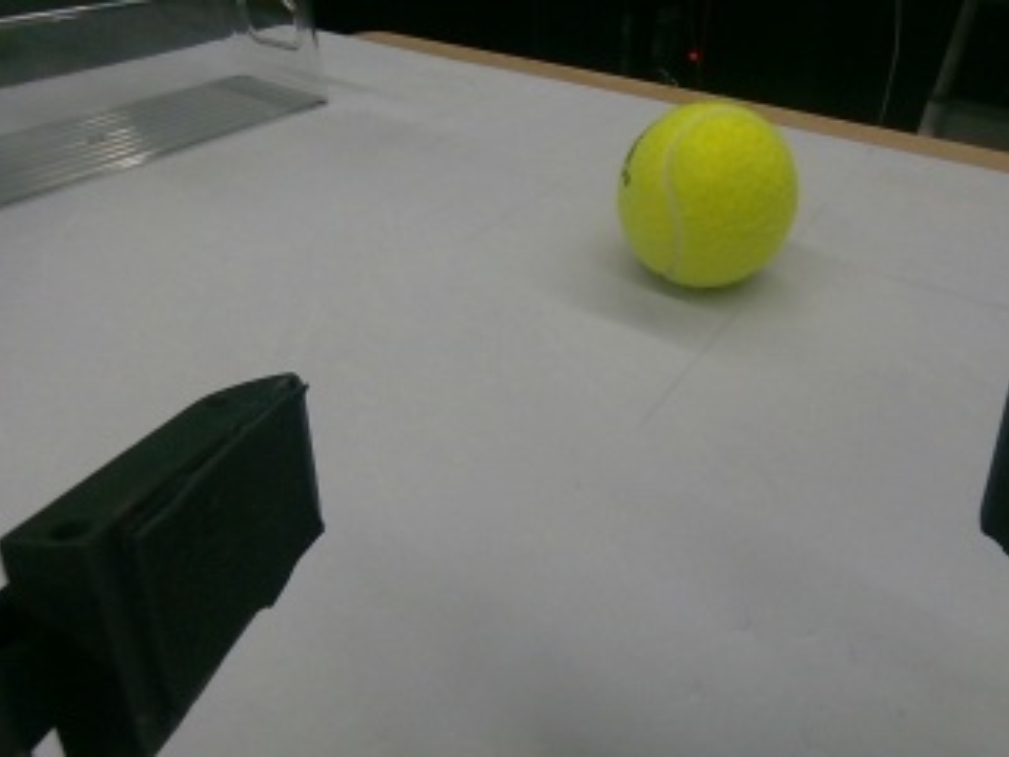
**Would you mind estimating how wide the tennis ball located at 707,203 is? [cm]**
Approximately 6.1 centimeters

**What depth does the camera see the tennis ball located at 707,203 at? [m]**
Approximately 0.225 meters

